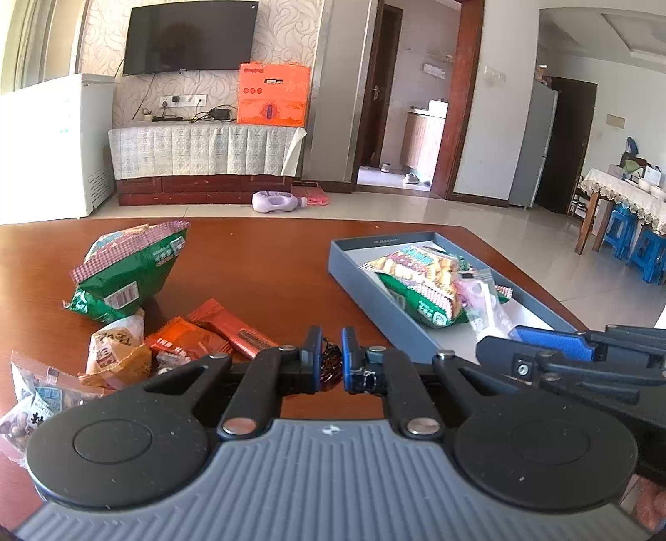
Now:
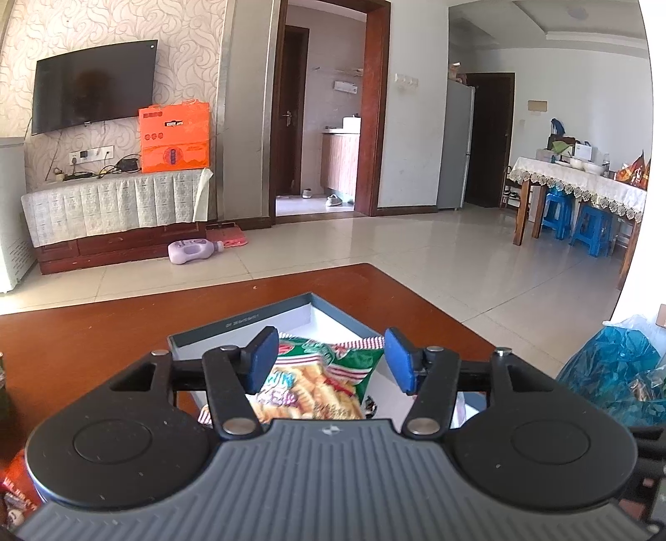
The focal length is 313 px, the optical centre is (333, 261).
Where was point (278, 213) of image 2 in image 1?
[358, 181]
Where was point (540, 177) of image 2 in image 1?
[608, 192]
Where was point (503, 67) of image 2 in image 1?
[587, 76]
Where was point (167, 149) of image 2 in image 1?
[264, 104]
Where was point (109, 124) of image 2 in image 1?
[204, 74]
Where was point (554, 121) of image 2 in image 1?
[629, 139]
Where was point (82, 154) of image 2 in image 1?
[174, 99]
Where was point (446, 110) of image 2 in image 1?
[530, 109]
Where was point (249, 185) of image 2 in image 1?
[336, 150]
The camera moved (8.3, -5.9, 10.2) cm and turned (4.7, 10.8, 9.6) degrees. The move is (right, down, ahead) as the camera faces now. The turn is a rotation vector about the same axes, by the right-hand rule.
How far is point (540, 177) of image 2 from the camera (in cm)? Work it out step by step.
Same point in image 1: (608, 192)
Lens distortion: too large to triangulate
Depth by eye ~ 199.6 cm
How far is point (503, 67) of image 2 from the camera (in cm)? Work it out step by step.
Same point in image 1: (587, 76)
Lens distortion: too large to triangulate
Depth by eye ~ 346.2 cm
